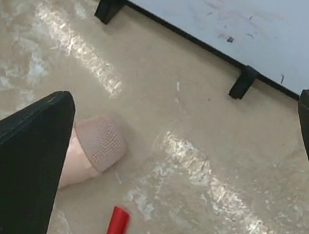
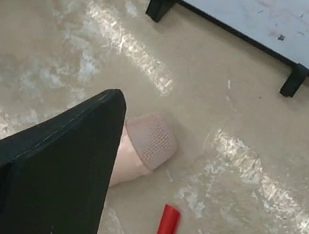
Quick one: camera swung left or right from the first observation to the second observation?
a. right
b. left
b.

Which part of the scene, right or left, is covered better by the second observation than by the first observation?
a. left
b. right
a.

